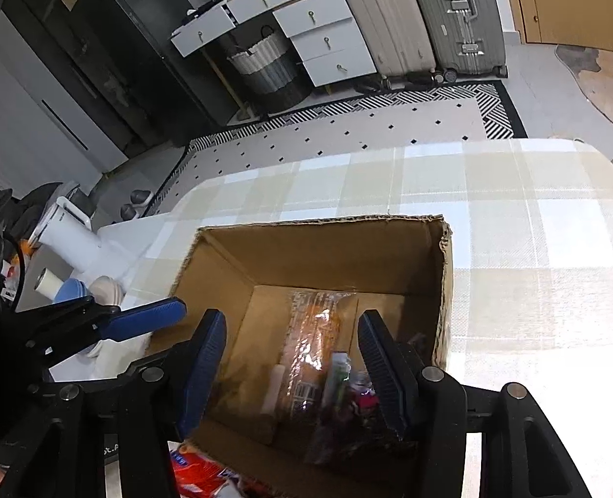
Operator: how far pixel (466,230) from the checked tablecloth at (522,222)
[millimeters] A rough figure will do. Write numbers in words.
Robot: Sixty millimetres.
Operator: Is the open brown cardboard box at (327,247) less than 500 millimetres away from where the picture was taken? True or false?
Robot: True.
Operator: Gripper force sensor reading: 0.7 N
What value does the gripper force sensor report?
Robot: The gripper force sensor reports 0.7 N.
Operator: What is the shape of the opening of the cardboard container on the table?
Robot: The opening is roughly rectangular.
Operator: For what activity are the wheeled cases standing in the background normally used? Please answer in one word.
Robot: Travel
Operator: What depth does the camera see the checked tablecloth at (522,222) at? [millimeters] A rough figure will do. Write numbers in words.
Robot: Two hundred twenty-nine millimetres.
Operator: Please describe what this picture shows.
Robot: The picture shows black and blue gripper fingers over an open cardboard box containing packaged items, set on a checked tablecloth in a room with suitcases, white drawers and a patterned rug.
